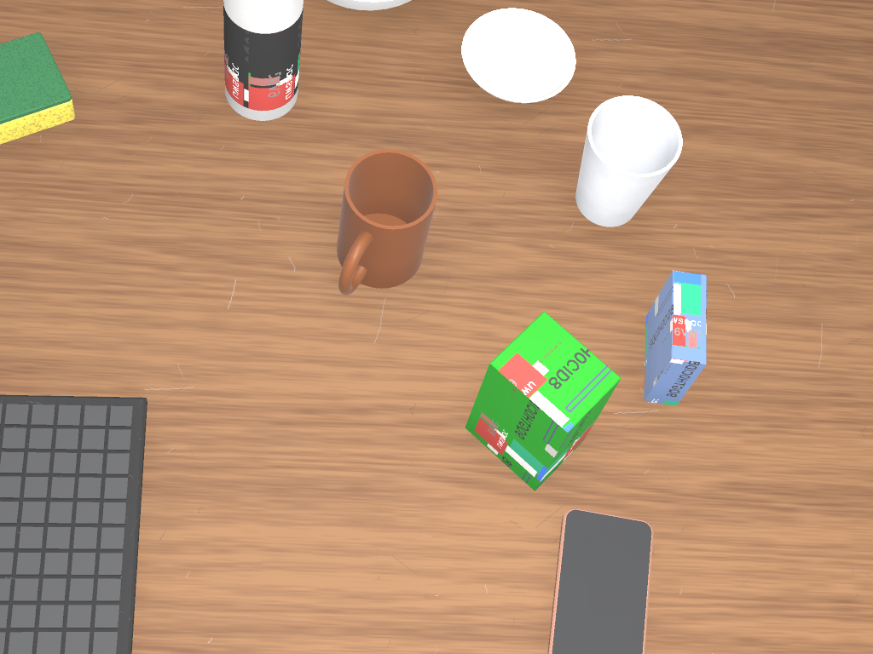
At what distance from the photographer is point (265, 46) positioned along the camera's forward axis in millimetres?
1111

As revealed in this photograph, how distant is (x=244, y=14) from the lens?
1.08 meters

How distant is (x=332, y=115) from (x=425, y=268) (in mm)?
167

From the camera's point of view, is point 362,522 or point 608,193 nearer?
point 362,522

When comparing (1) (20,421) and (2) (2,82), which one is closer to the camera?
(1) (20,421)

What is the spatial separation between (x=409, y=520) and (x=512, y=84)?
0.42m

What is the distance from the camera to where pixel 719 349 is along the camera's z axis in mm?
1162

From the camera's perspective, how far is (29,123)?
1.16 metres

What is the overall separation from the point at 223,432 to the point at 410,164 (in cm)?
25.3

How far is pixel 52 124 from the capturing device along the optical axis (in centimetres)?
117.1

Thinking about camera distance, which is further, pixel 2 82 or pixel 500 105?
pixel 500 105

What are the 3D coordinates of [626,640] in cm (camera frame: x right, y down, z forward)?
(14.0, 23.1, 103.5)

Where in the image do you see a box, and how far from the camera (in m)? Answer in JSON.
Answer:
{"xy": [675, 338], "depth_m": 1.066}

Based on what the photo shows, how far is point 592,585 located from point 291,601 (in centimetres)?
22.5

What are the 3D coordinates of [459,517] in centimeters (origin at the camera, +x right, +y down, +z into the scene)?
(1.8, 14.5, 107.0)

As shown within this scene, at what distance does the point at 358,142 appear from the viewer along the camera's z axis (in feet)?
3.96

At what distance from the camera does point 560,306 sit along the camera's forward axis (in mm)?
1161

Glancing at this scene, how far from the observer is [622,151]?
119.3 centimetres
